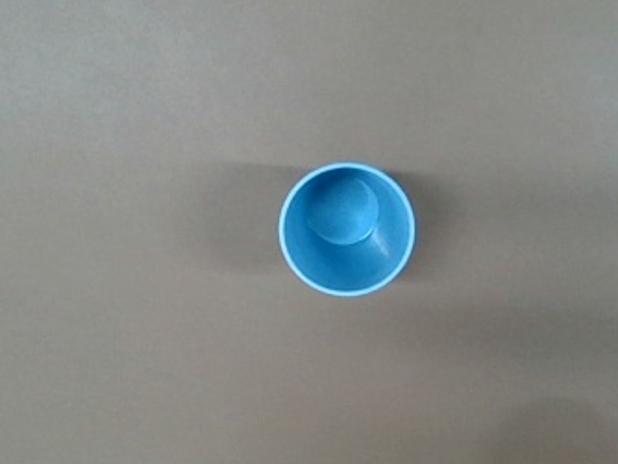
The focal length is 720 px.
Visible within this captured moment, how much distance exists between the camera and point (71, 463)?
589 mm

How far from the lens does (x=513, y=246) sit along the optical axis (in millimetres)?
552

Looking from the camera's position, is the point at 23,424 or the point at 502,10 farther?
the point at 23,424

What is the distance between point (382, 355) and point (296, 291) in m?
0.086

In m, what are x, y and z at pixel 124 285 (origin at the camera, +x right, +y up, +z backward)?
(-0.144, -0.043, -0.565)

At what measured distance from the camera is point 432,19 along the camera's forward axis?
1.728 ft

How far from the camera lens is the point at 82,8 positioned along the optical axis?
1.745ft

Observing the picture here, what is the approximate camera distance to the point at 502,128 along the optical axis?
538 mm

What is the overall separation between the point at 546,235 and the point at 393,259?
0.153m

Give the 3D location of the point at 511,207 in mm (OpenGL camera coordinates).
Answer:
(155, 18, -547)

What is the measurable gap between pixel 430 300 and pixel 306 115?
17.2cm

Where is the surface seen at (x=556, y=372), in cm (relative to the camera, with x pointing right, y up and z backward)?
(19.8, -11.3, -56.6)

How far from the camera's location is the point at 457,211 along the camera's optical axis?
1.800 ft

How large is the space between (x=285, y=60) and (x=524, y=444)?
36.0cm

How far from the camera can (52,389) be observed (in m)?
0.579

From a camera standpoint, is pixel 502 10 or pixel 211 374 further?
pixel 211 374

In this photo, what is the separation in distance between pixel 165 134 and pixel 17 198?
12.6 centimetres

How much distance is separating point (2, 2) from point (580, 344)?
0.510m

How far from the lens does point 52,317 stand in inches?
22.45

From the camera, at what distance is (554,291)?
1.822 feet
